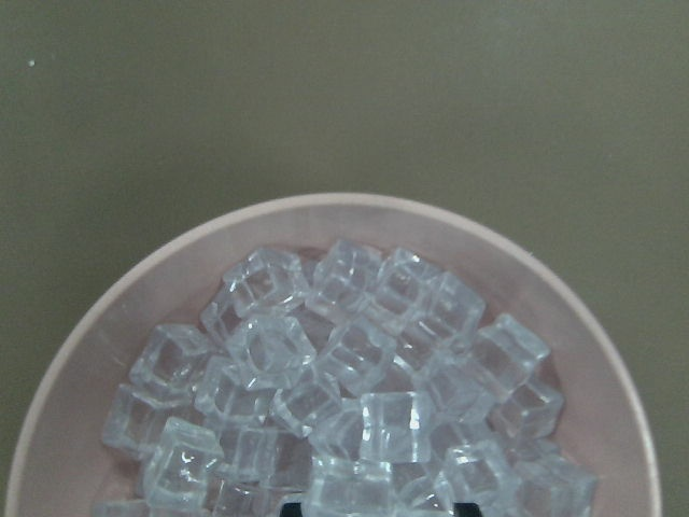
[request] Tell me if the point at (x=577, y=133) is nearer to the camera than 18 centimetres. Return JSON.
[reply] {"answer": false}
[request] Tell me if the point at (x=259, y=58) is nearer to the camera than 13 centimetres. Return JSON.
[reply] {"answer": false}
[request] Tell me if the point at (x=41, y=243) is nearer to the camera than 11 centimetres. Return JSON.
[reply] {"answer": false}
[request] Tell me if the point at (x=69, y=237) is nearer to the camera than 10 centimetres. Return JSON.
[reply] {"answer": false}
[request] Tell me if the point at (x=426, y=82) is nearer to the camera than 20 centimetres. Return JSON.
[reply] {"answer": false}
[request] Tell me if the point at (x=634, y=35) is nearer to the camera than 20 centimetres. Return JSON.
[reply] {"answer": false}
